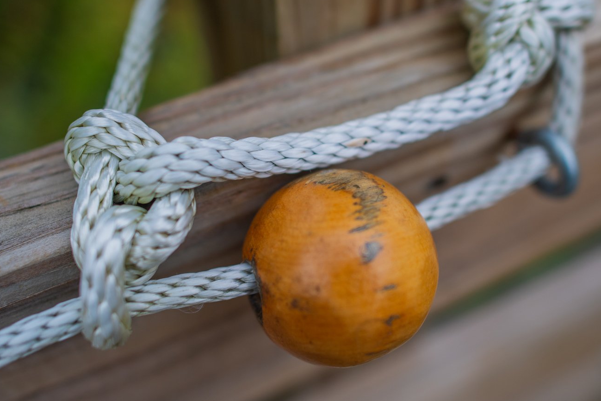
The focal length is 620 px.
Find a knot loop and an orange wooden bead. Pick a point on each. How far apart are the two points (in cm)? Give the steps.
Knot loop: at (118, 221), depth ≈ 10.8 cm
Orange wooden bead: at (341, 267), depth ≈ 10.6 cm
Offset across the image ≈ 3.9 cm
Depth offset = 10.8 − 10.6 = 0.2 cm
Distance = √(offset across the image² + depth offset²) = √(3.9² + 0.2²) = 3.9 cm
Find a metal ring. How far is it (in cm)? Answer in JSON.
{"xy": [558, 160], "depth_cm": 14.2}
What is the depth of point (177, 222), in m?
0.110
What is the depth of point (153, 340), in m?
0.144
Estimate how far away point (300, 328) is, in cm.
10.9
